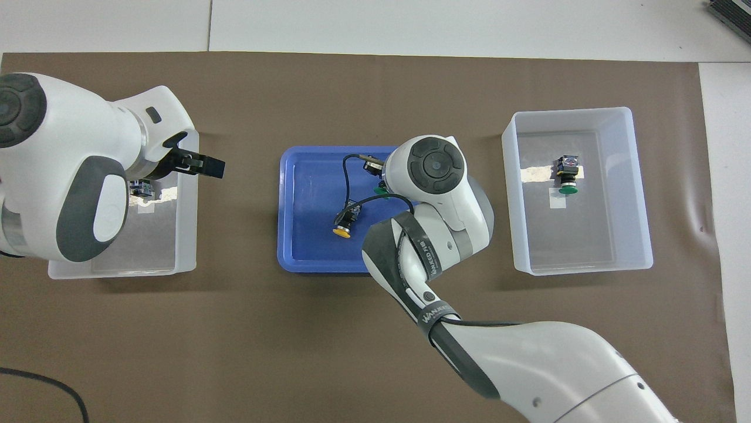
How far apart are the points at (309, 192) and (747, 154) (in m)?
0.984
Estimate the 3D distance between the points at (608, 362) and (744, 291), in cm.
74.5
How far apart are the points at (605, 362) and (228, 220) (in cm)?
74.0
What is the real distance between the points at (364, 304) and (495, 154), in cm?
43.9
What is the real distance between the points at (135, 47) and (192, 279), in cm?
56.0
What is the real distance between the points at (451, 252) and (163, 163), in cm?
40.2
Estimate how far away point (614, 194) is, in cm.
87.8
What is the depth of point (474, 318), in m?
0.852
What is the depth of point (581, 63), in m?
0.932
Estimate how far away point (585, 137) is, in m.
0.898
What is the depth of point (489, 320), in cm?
85.2
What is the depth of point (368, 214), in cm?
88.0
